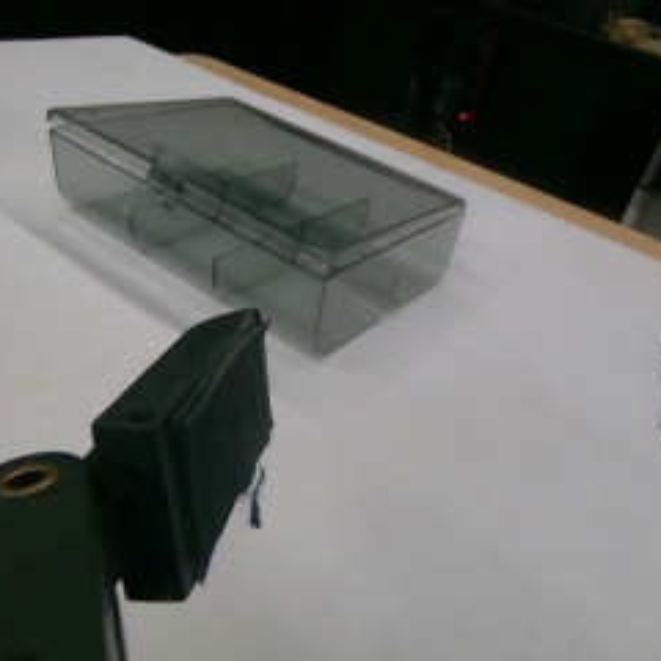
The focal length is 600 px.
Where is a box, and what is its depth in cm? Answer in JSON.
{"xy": [307, 232], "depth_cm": 24.9}
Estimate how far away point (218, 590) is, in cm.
17.2
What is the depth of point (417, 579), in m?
0.189
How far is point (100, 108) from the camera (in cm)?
32.5
